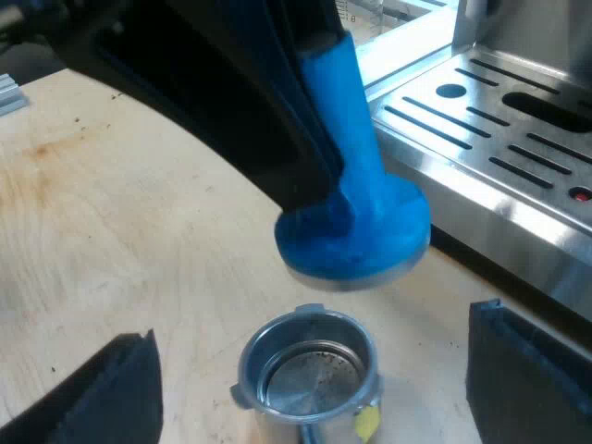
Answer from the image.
What's the distance to the point at (464, 142) from the camera position in mm? A rough figure will do.
Around 312 mm.

How far away from the viewer does the point at (136, 224) sit in mm? A rough figure will do.
Around 383 mm.

What's the camera's distance to the point at (548, 360) in mm? A rough figure will do.
Around 83 mm.

farther from camera: the point at (79, 104) or the point at (38, 246)?
The point at (79, 104).

Which object has the greater depth, the point at (156, 101) or the point at (225, 211)?
The point at (225, 211).

how far away is the point at (38, 246) from the point at (156, 101)
In mm, please. A rough figure will do.
Around 279 mm.

Could you tell me how far apart the point at (464, 142) and the point at (225, 211) really are in mm? A rough figure will do.
Around 163 mm.

